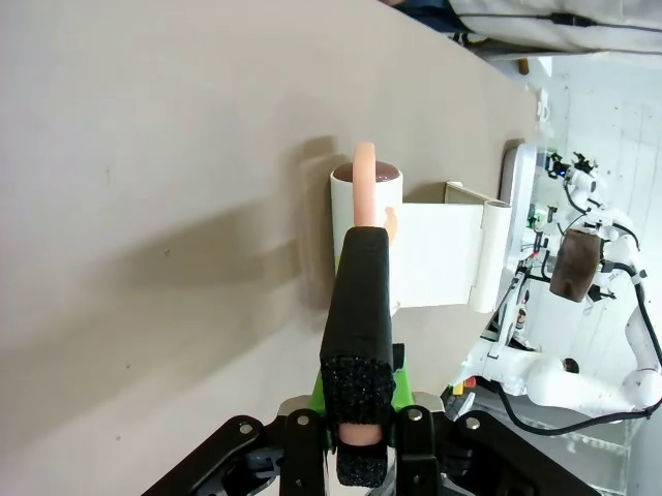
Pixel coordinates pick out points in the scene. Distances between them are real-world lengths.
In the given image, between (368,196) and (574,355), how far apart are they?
13.507 feet

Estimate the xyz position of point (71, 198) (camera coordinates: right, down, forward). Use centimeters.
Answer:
(-9.7, -2.0, 11.6)

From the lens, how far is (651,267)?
265.6cm

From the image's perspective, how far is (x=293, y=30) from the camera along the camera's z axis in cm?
18.1

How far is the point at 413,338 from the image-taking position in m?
0.444

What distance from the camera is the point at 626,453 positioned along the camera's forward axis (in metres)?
2.615

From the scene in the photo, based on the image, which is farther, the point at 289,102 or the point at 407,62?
the point at 407,62

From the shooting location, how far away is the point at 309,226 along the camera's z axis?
0.769 feet

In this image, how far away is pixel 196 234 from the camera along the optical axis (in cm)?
16.8

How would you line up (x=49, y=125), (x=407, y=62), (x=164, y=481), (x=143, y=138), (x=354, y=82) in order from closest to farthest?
(x=164, y=481) → (x=49, y=125) → (x=143, y=138) → (x=354, y=82) → (x=407, y=62)

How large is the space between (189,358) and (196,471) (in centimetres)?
11.3

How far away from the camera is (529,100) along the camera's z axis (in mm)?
789

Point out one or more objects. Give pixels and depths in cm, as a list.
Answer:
- table (156, 156): 14.1 cm
- roller (367, 185): 18.9 cm

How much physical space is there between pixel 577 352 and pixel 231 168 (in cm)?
415.3

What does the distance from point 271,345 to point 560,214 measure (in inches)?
118.37

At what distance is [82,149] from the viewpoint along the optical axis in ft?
0.376

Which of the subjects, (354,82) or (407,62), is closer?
(354,82)

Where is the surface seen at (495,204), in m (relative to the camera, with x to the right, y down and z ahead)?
(0.152, -0.045, 0.323)
